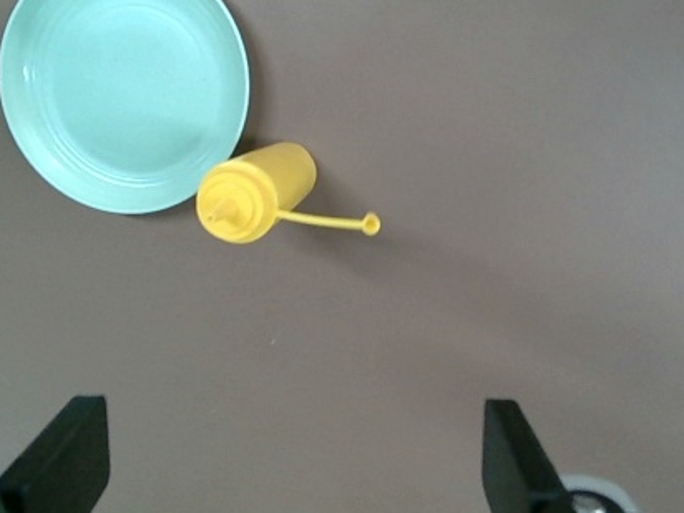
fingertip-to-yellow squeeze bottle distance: 201 mm
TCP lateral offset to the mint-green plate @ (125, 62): Left by 156 mm
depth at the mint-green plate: 498 mm
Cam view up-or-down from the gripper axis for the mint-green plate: Up
